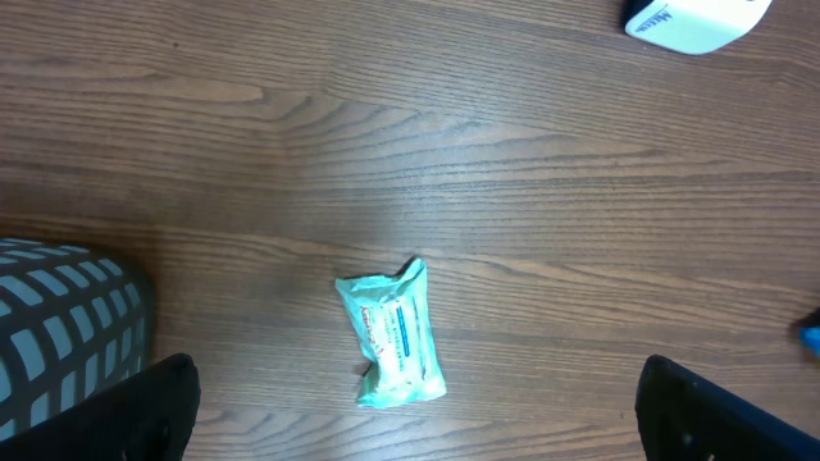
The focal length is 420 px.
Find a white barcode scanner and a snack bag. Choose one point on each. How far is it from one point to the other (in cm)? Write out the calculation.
White barcode scanner: at (689, 26), depth ≈ 34.1 cm
Snack bag: at (386, 300), depth ≈ 35.0 cm
Offset across the image ≈ 34.0 cm
Depth offset = 35.0 − 34.1 = 0.9 cm
Distance = √(offset across the image² + depth offset²) = √(34.0² + 0.9²) = 34.0 cm
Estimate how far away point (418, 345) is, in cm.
35.6
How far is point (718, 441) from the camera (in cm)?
6.4
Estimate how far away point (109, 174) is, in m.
0.335
